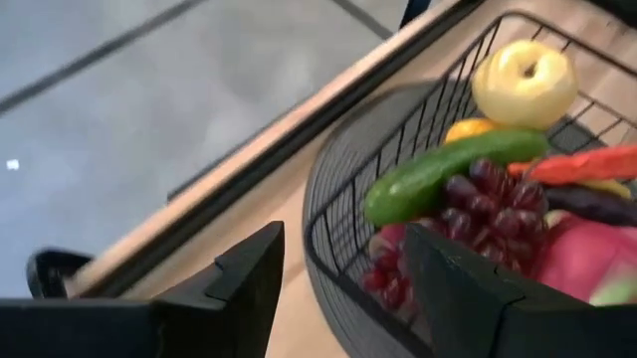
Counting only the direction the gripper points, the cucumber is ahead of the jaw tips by 11.9 cm.
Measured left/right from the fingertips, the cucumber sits 7.2 cm right.
